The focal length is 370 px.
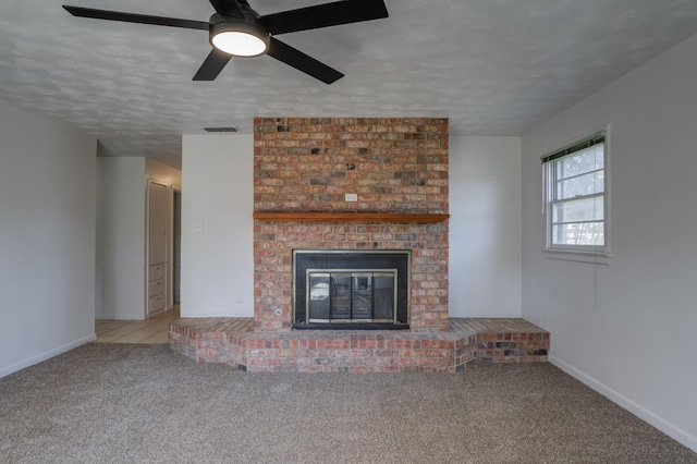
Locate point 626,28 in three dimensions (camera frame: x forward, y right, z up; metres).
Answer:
(2.10, 1.57, 1.15)

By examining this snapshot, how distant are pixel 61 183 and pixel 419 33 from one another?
3853mm

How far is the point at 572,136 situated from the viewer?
11.0 ft

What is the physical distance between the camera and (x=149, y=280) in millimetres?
5551

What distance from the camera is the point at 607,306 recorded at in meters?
2.90

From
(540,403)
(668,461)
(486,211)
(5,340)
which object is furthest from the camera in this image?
(486,211)

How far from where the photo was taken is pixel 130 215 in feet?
17.7

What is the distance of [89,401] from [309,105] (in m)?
2.93

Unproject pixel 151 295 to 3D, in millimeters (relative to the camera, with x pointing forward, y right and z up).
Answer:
(5613, -2964, -961)

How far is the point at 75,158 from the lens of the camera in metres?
4.05

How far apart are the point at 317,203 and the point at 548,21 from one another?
2348mm

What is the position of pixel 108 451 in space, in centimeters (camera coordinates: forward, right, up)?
(213, -138, -126)

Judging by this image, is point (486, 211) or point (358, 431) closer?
point (358, 431)

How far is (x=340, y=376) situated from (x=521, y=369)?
168 cm

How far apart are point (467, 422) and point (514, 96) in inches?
100

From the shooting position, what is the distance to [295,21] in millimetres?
1659

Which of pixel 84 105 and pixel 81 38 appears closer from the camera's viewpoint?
pixel 81 38

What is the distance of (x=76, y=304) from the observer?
4.10 m

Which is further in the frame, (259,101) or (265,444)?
(259,101)

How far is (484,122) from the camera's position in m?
3.78

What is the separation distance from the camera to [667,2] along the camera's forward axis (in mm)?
1874

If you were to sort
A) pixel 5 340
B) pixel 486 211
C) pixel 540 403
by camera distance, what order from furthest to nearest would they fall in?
pixel 486 211, pixel 5 340, pixel 540 403

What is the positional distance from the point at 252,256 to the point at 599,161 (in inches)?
139
